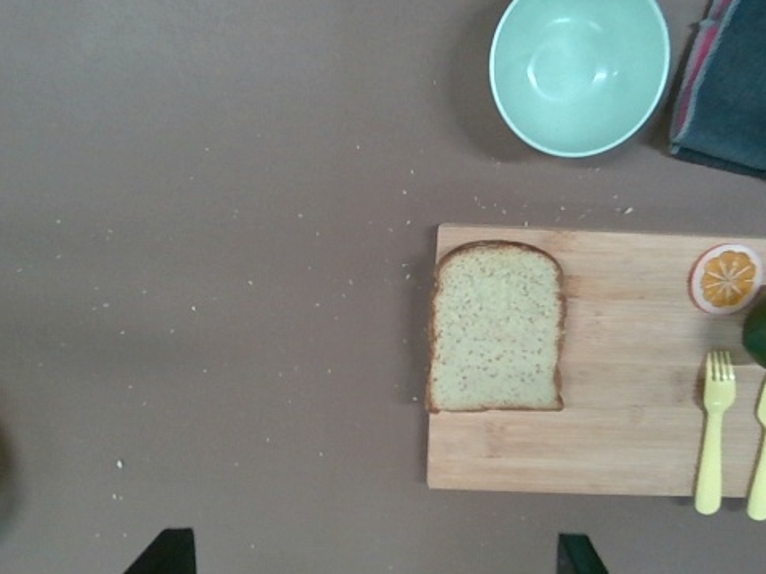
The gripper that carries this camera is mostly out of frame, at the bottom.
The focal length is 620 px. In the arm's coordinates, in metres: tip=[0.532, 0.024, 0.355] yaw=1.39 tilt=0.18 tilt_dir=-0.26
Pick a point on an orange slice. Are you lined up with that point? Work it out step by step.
Orange slice: at (727, 277)
Where the gripper would land: (410, 270)
Gap right in the image ≈ 0.253 m
Gap up in the image ≈ -0.004 m
Image right, in the arm's axes = (cos(yaw), sin(yaw)) = (cos(1.39), sin(1.39)) = (0.180, 0.984)
Image up, in the arm's axes = (-sin(yaw), cos(yaw)) = (-0.984, 0.180)
Move = gap right × image right + gap up × image up = 0.253 × (0.180, 0.984) + (-0.004) × (-0.984, 0.180) = (0.049, 0.248) m
Goal = tip + move = (0.532, 0.024) + (0.049, 0.248) = (0.581, 0.272) m
Distance to move = √(0.049² + 0.248²) = 0.253 m
Lined up (within 0.02 m)? 0.253 ≥ 0.02, so no
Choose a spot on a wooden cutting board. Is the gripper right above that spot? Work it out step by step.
Wooden cutting board: at (625, 436)
Where the gripper would land: (410, 270)
Gap right in the image ≈ 0.187 m
Gap up in the image ≈ -0.148 m
Image right, in the arm's axes = (cos(yaw), sin(yaw)) = (cos(1.39), sin(1.39)) = (0.180, 0.984)
Image up, in the arm's axes = (-sin(yaw), cos(yaw)) = (-0.984, 0.180)
Move = gap right × image right + gap up × image up = 0.187 × (0.180, 0.984) + (-0.148) × (-0.984, 0.180) = (0.179, 0.157) m
Goal = tip + move = (0.532, 0.024) + (0.179, 0.157) = (0.711, 0.181) m
Distance to move = √(0.179² + 0.157²) = 0.238 m
Lined up (within 0.02 m)? 0.238 ≥ 0.02, so no
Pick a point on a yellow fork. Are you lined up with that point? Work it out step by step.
Yellow fork: at (720, 377)
Where the gripper would land: (410, 270)
Gap right in the image ≈ 0.257 m
Gap up in the image ≈ -0.088 m
Image right, in the arm's axes = (cos(yaw), sin(yaw)) = (cos(1.39), sin(1.39)) = (0.180, 0.984)
Image up, in the arm's axes = (-sin(yaw), cos(yaw)) = (-0.984, 0.180)
Move = gap right × image right + gap up × image up = 0.257 × (0.180, 0.984) + (-0.088) × (-0.984, 0.180) = (0.133, 0.237) m
Goal = tip + move = (0.532, 0.024) + (0.133, 0.237) = (0.665, 0.261) m
Distance to move = √(0.133² + 0.237²) = 0.272 m
Lined up (within 0.02 m)? 0.272 ≥ 0.02, so no
